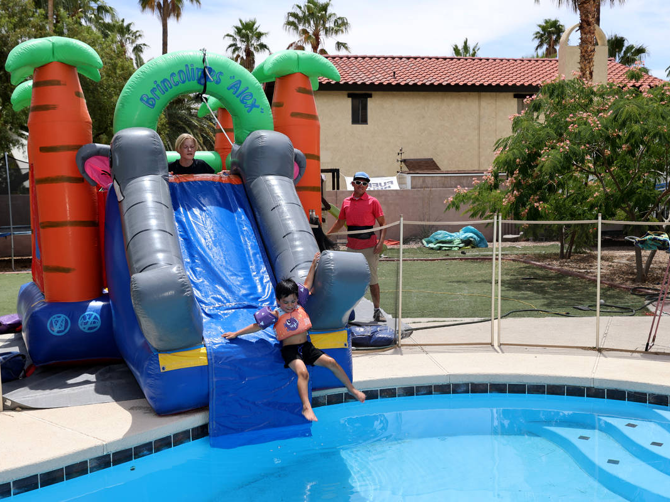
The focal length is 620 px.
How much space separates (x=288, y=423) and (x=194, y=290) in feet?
4.97

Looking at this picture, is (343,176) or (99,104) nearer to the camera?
(99,104)

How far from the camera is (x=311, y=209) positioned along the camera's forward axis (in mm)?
7852

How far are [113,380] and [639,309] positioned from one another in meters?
7.58

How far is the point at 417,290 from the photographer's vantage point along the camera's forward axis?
11715mm

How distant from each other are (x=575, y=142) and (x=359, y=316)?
5789mm

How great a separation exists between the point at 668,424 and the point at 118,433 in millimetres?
4451

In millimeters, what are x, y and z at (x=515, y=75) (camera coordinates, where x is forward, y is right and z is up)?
(27758, 8100, 7886)

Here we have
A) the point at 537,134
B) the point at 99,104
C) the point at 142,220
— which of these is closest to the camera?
the point at 142,220

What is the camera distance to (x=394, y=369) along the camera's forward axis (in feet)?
19.9

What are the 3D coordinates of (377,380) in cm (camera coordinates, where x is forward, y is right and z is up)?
(576, 39, -121)

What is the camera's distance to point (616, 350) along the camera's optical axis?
6727mm

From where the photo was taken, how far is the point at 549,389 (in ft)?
19.2

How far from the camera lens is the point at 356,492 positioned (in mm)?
4221

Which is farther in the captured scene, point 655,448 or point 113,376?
point 113,376

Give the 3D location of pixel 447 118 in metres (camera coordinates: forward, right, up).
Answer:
(26.99, 4.91, 5.77)

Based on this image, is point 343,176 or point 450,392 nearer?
point 450,392

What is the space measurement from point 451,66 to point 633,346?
2364 centimetres

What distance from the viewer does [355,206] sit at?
7.89 metres

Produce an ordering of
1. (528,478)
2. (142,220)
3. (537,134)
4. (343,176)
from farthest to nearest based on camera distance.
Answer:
(343,176), (537,134), (142,220), (528,478)

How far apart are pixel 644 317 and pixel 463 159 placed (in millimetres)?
19427

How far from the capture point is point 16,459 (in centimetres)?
409

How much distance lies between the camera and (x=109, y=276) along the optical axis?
19.9 ft
